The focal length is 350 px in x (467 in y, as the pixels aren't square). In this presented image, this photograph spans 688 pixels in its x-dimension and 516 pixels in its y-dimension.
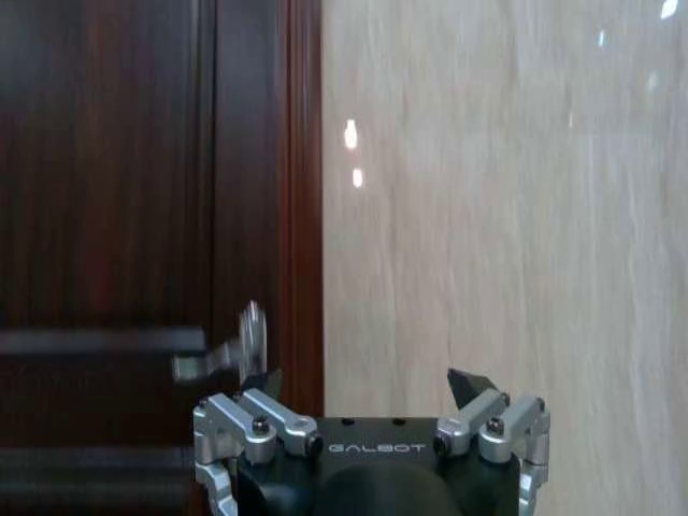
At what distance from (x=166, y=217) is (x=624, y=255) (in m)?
0.637

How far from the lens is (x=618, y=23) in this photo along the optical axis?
0.436 metres

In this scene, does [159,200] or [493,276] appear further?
[159,200]

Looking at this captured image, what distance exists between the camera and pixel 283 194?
43.2 cm

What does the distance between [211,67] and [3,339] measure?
466 millimetres

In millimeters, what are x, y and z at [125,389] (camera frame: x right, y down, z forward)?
(-348, 150, 543)

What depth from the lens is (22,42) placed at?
1.932 feet

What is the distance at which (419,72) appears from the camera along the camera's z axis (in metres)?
0.450

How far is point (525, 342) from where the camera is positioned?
16.50 inches

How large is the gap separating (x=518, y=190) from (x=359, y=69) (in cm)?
23.1

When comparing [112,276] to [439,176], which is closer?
[439,176]

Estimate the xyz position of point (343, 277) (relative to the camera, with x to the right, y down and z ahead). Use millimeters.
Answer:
(-6, 15, 439)

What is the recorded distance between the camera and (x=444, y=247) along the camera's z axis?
43.2 cm

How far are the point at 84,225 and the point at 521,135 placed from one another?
2.167 feet

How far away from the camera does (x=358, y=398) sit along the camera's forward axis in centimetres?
42.8

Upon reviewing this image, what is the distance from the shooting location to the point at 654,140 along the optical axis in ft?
1.392

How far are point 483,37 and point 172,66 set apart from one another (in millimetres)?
475

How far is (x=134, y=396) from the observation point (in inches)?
21.33

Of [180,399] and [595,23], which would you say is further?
[180,399]

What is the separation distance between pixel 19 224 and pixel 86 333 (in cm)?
18.1

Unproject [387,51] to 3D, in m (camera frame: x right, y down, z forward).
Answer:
(0.051, -0.205, 0.454)
